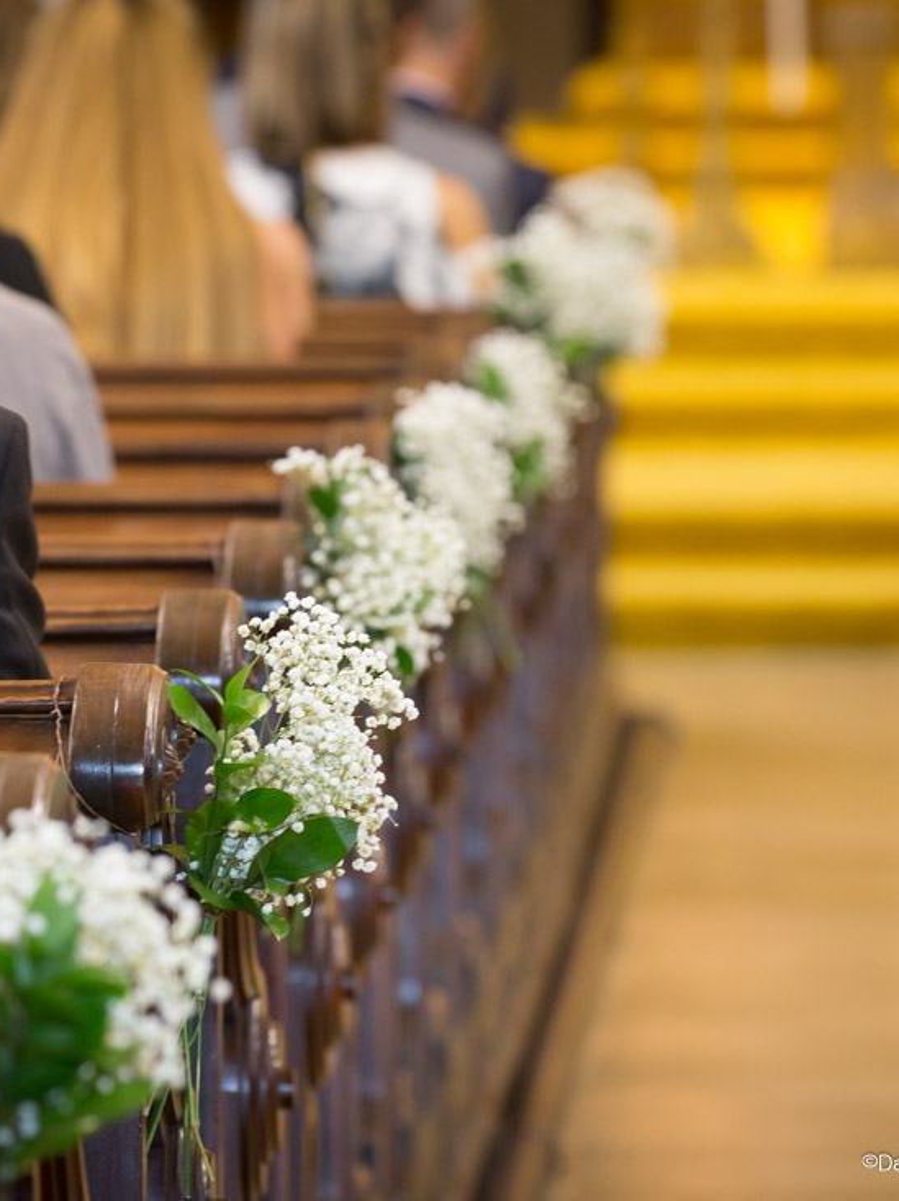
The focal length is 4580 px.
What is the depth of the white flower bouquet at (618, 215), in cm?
1131.2
